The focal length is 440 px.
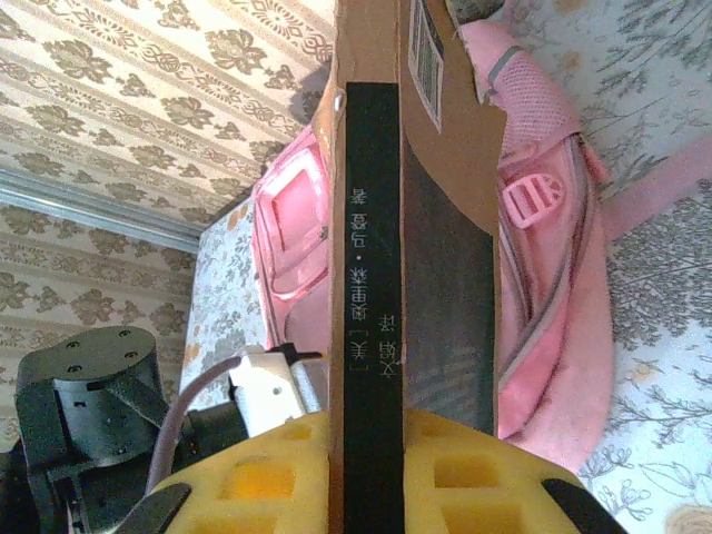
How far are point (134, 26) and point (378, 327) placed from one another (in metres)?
0.556

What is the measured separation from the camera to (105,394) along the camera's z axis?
22.4 centimetres

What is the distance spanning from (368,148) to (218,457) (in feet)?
0.196

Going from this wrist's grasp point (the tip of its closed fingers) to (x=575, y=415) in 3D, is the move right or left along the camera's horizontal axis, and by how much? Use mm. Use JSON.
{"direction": "right", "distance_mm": 133}

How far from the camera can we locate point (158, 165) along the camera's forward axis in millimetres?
725

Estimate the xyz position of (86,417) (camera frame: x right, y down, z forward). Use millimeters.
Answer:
(-143, 79, 225)

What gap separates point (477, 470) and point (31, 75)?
703mm

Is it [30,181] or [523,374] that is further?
[30,181]

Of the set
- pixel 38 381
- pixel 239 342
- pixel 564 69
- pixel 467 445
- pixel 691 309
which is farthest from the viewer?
pixel 239 342

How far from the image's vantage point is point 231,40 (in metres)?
0.497

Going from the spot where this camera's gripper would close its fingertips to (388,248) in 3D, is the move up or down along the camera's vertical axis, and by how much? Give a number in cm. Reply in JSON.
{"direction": "up", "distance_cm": 3.9}

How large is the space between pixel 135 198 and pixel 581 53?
30.48 inches

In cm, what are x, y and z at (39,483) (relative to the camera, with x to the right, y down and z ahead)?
(-16.8, 11.4, 22.6)

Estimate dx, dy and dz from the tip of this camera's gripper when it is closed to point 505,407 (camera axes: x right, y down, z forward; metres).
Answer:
(0.088, 0.051, 0.171)

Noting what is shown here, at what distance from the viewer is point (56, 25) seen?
48.1 cm

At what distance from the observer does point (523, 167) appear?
0.314m

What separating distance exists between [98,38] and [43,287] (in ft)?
1.542

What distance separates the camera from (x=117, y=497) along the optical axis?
9.77 inches

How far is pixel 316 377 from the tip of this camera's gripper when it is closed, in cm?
17.5

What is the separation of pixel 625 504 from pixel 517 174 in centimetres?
22.2

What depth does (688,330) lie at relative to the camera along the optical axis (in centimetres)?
25.2

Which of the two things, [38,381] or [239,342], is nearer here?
[38,381]

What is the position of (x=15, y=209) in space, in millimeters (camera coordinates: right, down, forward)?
(-606, -100, 756)

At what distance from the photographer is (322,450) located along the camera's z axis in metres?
0.072

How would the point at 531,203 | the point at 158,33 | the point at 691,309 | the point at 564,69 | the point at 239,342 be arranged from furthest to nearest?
the point at 239,342
the point at 158,33
the point at 564,69
the point at 531,203
the point at 691,309

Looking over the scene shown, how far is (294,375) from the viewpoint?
0.841ft

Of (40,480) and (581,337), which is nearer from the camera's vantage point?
(40,480)
